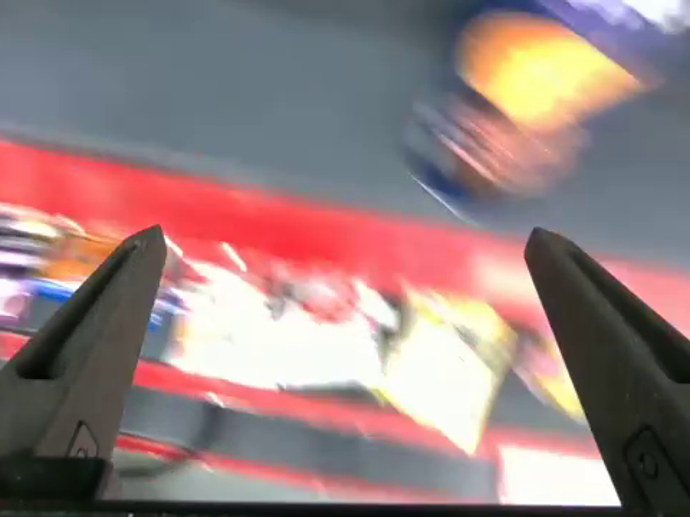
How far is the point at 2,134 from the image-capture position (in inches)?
8.55

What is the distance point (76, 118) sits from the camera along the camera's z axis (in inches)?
9.04

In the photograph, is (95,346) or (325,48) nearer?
(95,346)

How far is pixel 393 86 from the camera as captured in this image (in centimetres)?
29.3

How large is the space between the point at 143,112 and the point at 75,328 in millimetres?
190

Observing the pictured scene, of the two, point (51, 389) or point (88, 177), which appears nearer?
point (51, 389)

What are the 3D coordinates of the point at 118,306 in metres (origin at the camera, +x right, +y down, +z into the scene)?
(-0.045, 0.010, 0.091)

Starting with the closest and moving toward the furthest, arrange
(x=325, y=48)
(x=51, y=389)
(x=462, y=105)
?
(x=51, y=389) < (x=462, y=105) < (x=325, y=48)

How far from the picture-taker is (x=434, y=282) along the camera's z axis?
0.902 feet

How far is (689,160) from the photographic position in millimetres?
320

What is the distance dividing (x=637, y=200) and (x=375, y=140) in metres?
0.156

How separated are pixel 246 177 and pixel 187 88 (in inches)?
2.74

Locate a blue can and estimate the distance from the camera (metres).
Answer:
[525, 99], 0.211 metres

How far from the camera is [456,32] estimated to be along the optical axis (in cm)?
33.8

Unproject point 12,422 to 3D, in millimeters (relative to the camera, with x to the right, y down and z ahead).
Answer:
(-48, 24, 64)

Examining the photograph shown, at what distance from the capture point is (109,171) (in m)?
0.226

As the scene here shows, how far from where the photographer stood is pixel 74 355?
77mm

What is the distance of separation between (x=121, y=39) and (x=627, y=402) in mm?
296
